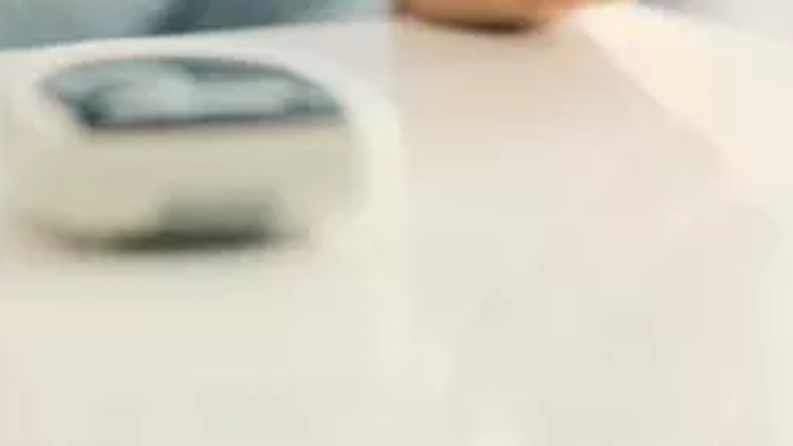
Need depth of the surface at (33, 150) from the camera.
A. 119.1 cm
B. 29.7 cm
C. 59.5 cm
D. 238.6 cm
C. 59.5 cm
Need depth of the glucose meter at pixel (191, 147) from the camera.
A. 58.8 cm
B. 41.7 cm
A. 58.8 cm
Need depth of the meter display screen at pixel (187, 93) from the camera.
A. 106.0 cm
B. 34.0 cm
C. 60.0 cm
C. 60.0 cm
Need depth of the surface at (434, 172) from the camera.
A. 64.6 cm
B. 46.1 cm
A. 64.6 cm
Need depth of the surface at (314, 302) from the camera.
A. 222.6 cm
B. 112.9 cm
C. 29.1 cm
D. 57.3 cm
D. 57.3 cm
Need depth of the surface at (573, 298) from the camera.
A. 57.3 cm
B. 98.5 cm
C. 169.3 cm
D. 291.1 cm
A. 57.3 cm
